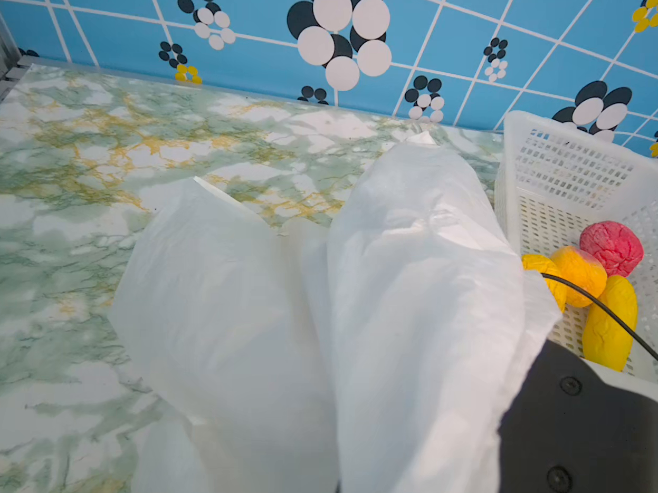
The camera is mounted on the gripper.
Operator: Out of the point at (628, 206) and the point at (12, 311), which one is the farther away?
Robot: the point at (628, 206)
Operator: What's farther from the viewpoint: the point at (4, 297) or the point at (333, 24)?
Robot: the point at (333, 24)
Operator: How do the point at (591, 265) and the point at (618, 157) compare, which is closer to the camera?
Robot: the point at (591, 265)
Operator: How far away does the point at (318, 166) sit from the point where this was shot, in cm?
Robot: 50 cm
Operator: Kindly provide the distance between the point at (4, 297) and the point at (318, 166). Report lengths in cm.
Robot: 34 cm
Operator: In three-dimensional space, how far apart are the point at (333, 24) and the point at (12, 311), in cm?
Robot: 48 cm
Operator: Can you estimate how far the point at (591, 265) is from the point at (628, 206), in cm?
Robot: 19 cm
